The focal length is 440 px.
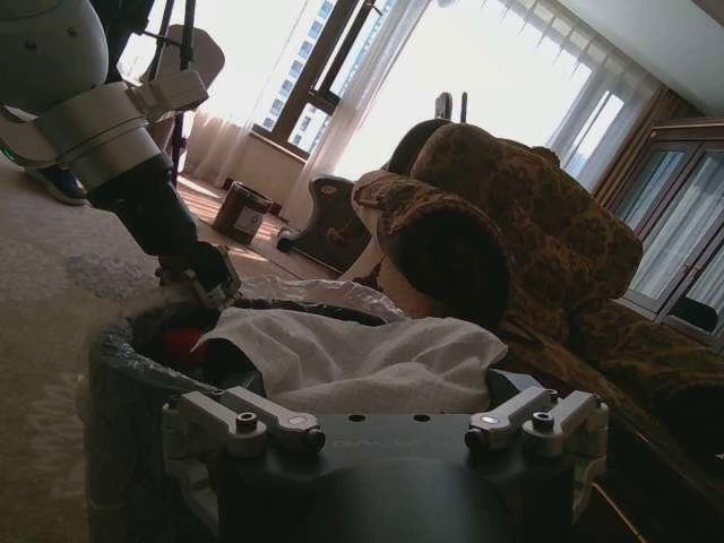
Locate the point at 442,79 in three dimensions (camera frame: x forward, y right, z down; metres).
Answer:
(3.187, 0.625, -1.417)

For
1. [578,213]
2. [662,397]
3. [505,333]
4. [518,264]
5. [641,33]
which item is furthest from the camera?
[641,33]

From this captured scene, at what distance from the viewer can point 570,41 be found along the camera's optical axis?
3.208 meters

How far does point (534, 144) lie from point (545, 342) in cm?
260.4

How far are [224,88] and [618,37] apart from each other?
2796mm

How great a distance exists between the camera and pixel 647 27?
2.776 metres

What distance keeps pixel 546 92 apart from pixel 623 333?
97.84 inches

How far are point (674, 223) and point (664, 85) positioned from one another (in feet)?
4.122

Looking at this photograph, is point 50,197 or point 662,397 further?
point 50,197

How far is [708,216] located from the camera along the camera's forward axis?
2614 millimetres

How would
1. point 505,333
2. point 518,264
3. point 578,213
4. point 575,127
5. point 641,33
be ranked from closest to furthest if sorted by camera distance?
point 505,333 → point 518,264 → point 578,213 → point 641,33 → point 575,127

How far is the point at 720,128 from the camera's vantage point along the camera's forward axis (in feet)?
9.000

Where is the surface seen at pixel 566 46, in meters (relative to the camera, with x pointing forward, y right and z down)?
(3.217, 1.542, -1.681)

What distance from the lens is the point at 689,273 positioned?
2.502 metres

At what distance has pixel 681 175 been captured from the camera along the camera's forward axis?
286.2 centimetres

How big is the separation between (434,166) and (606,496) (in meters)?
1.102

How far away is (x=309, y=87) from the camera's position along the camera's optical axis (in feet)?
10.517

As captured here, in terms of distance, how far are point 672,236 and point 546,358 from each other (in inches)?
94.65

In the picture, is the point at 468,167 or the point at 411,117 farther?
the point at 411,117

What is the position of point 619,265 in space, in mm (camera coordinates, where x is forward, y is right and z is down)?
(1651, 989, -37)

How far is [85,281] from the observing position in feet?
3.831

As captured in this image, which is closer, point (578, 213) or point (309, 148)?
point (578, 213)

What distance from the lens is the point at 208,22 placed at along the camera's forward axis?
9.771ft
